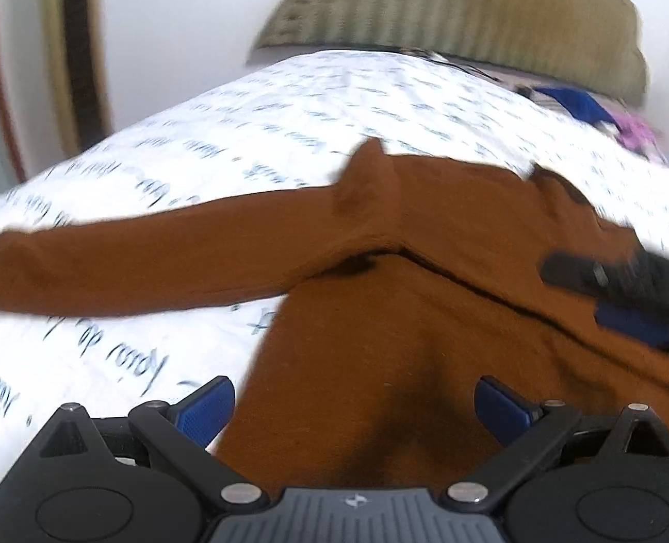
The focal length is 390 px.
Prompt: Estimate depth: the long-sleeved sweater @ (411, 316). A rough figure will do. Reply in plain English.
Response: In this image, the depth of the long-sleeved sweater @ (411, 316) is roughly 24 centimetres.

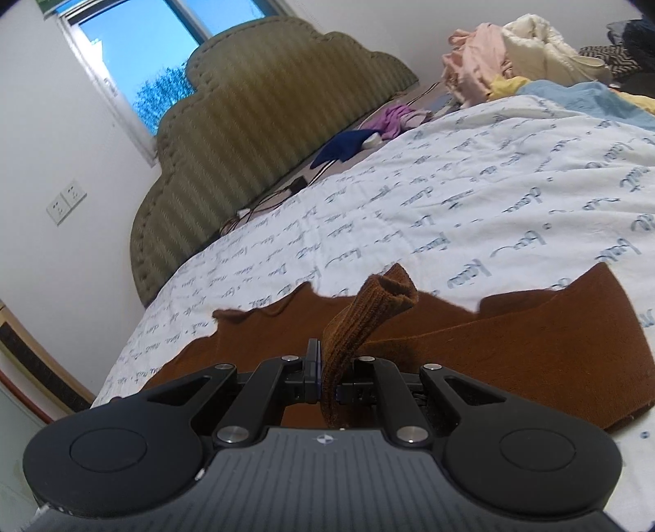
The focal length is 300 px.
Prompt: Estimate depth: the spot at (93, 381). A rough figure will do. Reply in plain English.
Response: In this image, the depth of the spot at (93, 381) is roughly 92 centimetres.

